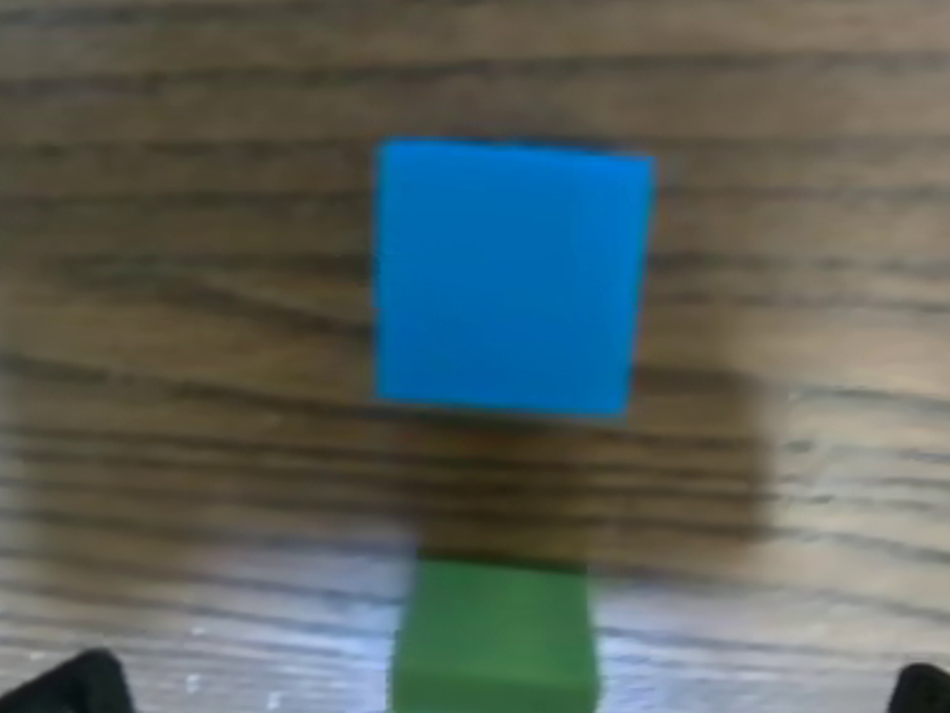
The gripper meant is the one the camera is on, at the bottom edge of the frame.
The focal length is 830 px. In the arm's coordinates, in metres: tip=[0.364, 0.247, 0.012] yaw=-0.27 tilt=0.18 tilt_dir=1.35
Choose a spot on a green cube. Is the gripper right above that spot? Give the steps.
Green cube: pixel (492, 676)
Going straight down, the gripper lands at: (505, 700)
Offset right in the picture ≈ -0.002 m
Offset up in the picture ≈ 0.004 m
Picture right, in the arm's axes = (cos(yaw), sin(yaw)) = (cos(-0.27), sin(-0.27)) = (0.964, -0.267)
Picture up, in the arm's axes = (-sin(yaw), cos(yaw)) = (0.267, 0.964)
Move = offset right × picture right + offset up × picture up = -0.002 × (0.964, -0.267) + 0.004 × (0.267, 0.964) = (-0.001, 0.004) m
New position = tip + move = (0.364, 0.247) + (-0.001, 0.004) = (0.363, 0.251) m
Length of the move = √((-0.001)² + 0.004²) = 0.004 m
Lined up (within 0.02 m)? 0.004 < 0.02, so yes
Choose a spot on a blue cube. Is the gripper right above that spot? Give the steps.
Blue cube: pixel (510, 220)
Going straight down, the gripper lands at: (505, 700)
Offset right in the picture ≈ -0.001 m
Offset up in the picture ≈ 0.056 m
Picture right, in the arm's axes = (cos(yaw), sin(yaw)) = (cos(-0.27), sin(-0.27)) = (0.964, -0.267)
Picture up, in the arm's axes = (-sin(yaw), cos(yaw)) = (0.267, 0.964)
Move = offset right × picture right + offset up × picture up = -0.001 × (0.964, -0.267) + 0.056 × (0.267, 0.964) = (0.014, 0.054) m
New position = tip + move = (0.364, 0.247) + (0.014, 0.054) = (0.378, 0.301) m
Length of the move = √(0.014² + 0.054²) = 0.056 m
Lined up (within 0.02 m)? 0.056 ≥ 0.02, so no
